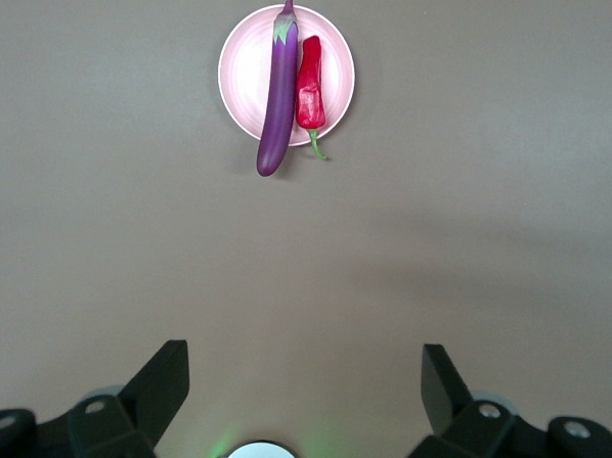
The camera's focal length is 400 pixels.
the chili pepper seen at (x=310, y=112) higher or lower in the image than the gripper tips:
Higher.
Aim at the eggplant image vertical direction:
Up.
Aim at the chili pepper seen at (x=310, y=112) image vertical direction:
Up.
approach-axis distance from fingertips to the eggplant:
39.9 centimeters.
